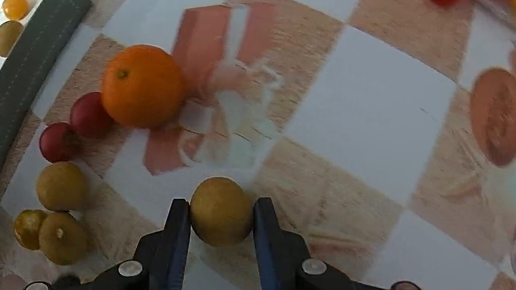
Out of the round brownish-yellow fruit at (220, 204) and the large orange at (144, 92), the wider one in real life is the large orange.
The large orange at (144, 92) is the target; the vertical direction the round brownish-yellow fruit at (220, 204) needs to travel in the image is up.
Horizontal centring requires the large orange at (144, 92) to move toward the right.
